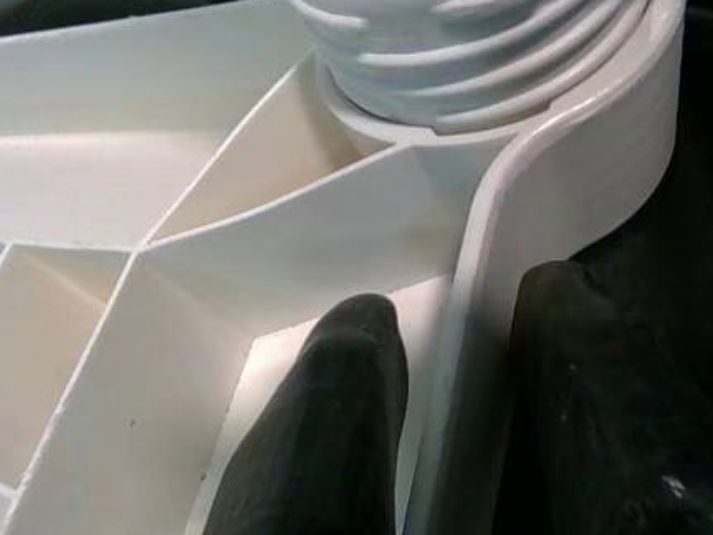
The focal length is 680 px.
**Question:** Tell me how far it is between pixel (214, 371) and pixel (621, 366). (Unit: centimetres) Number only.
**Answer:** 9.0

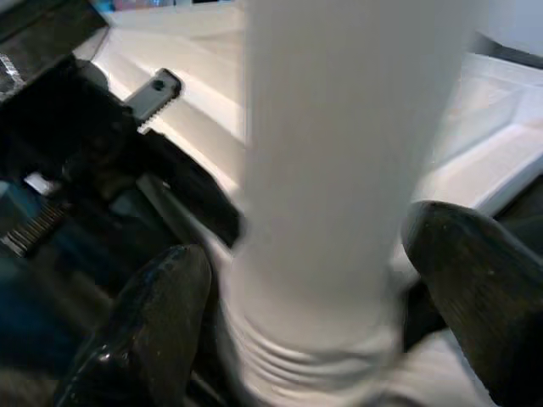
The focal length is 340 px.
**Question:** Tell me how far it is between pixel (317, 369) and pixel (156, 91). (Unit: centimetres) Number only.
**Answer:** 12.9

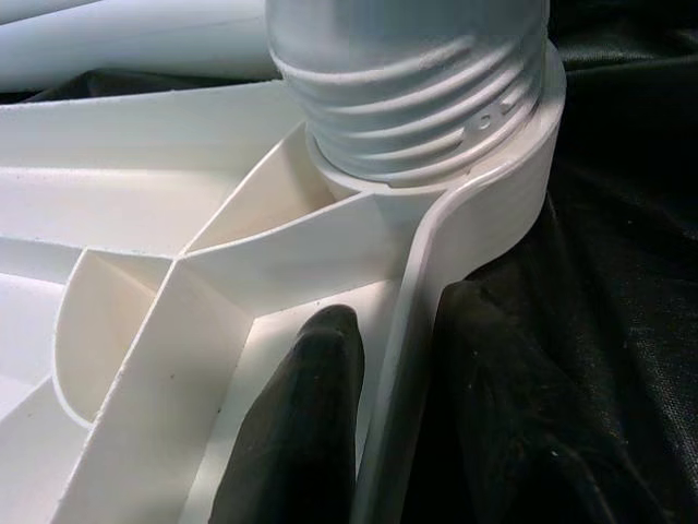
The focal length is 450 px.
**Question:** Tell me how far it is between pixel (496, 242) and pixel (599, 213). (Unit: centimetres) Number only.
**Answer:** 2.7

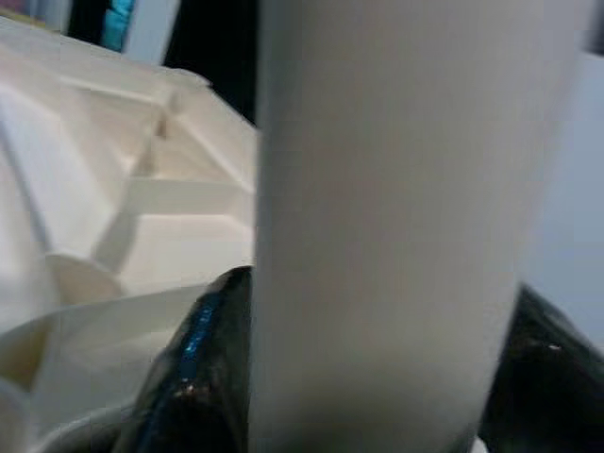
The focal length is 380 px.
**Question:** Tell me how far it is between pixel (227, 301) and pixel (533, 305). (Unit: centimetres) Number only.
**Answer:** 5.3

